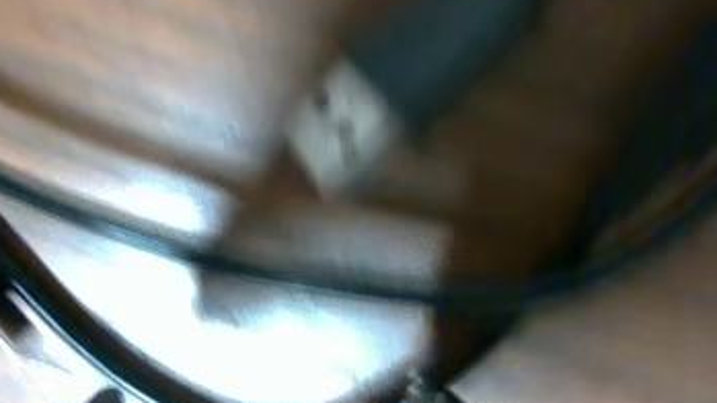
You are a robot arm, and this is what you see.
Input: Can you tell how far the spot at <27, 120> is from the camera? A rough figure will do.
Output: The depth is 4 inches.
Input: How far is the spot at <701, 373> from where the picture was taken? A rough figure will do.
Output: It's about 4 inches away.
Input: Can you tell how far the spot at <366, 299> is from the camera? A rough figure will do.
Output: Approximately 4 inches.
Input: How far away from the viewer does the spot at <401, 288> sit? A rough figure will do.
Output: Maybe 4 inches.
